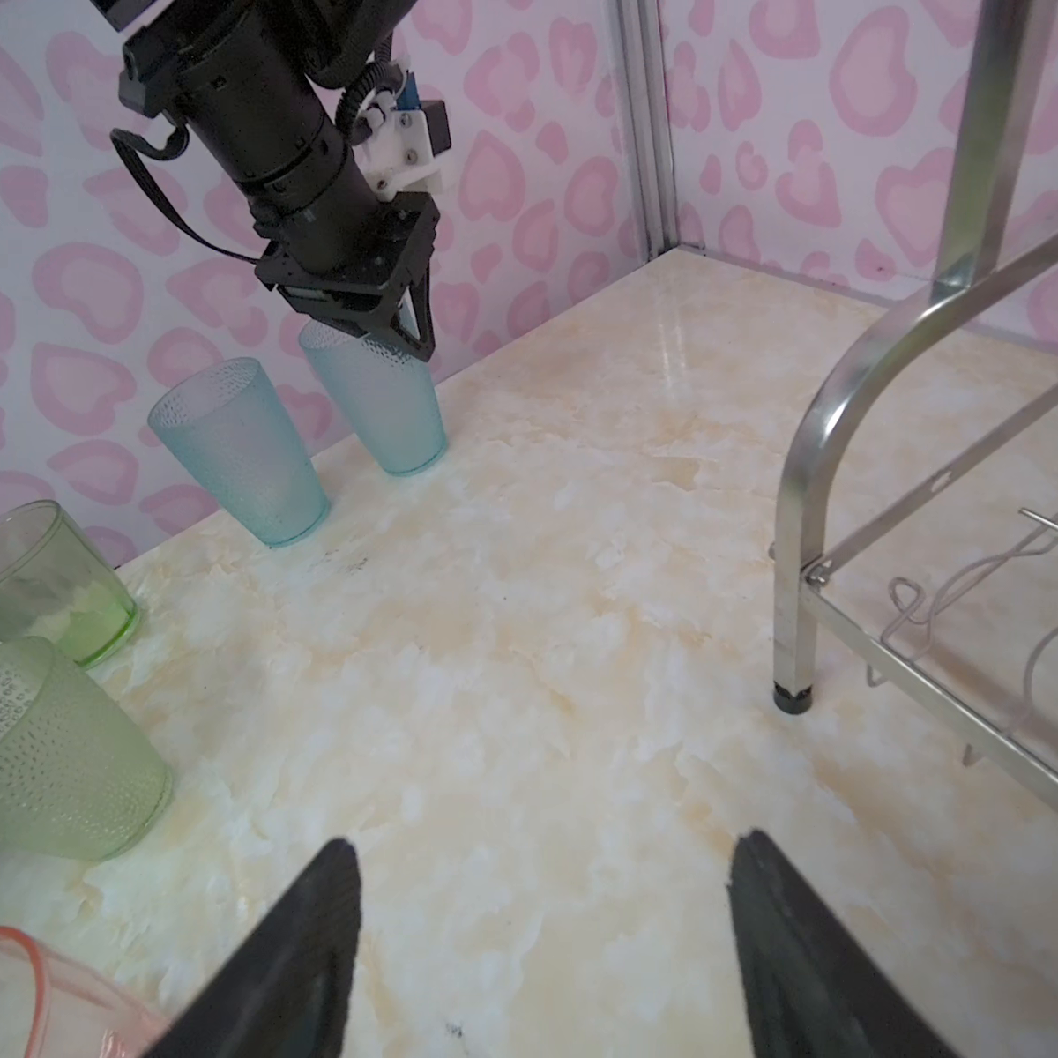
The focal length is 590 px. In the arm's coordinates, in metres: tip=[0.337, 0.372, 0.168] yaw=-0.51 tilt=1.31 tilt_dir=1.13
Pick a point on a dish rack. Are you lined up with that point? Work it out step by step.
Dish rack: at (1034, 721)
Spot straight below the gripper: (661, 1057)
Gap right in the picture ≈ 0.163 m
Gap up in the picture ≈ 0.090 m
Picture right, in the arm's axes = (cos(yaw), sin(yaw)) = (cos(-0.51), sin(-0.51)) = (0.873, -0.488)
Picture up, in the arm's axes = (-sin(yaw), cos(yaw)) = (0.488, 0.873)
Move = gap right × picture right + gap up × picture up = 0.163 × (0.873, -0.488) + 0.090 × (0.488, 0.873) = (0.186, -0.001) m
Goal = tip + move = (0.337, 0.372) + (0.186, -0.001) = (0.523, 0.371) m
Length of the move = √(0.186² + (-0.001)²) = 0.186 m
Lined up (within 0.02 m)? 0.186 ≥ 0.02, so no
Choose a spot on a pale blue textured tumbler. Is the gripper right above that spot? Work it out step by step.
Pale blue textured tumbler: at (223, 428)
Spot straight below the gripper: (661, 1057)
Gap right in the picture ≈ -0.220 m
Gap up in the picture ≈ 0.289 m
Picture right, in the arm's axes = (cos(yaw), sin(yaw)) = (cos(-0.51), sin(-0.51)) = (0.873, -0.488)
Picture up, in the arm's axes = (-sin(yaw), cos(yaw)) = (0.488, 0.873)
Move = gap right × picture right + gap up × picture up = -0.220 × (0.873, -0.488) + 0.289 × (0.488, 0.873) = (-0.051, 0.360) m
Goal = tip + move = (0.337, 0.372) + (-0.051, 0.360) = (0.286, 0.732) m
Length of the move = √((-0.051)² + 0.360²) = 0.364 m
Lined up (within 0.02 m)? 0.364 ≥ 0.02, so no
